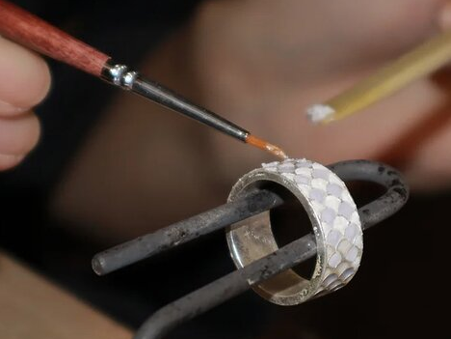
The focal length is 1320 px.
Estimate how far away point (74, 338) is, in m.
0.240
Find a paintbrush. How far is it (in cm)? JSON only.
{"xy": [87, 60], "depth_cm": 21.1}
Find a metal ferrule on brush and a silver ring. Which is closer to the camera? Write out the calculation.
Metal ferrule on brush: pixel (169, 98), depth: about 20.6 cm
Silver ring: pixel (324, 223), depth: about 18.3 cm
Compare the depths: 18.3 < 20.6
Closer to the camera: silver ring
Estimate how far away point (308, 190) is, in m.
0.183
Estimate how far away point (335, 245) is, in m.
0.184
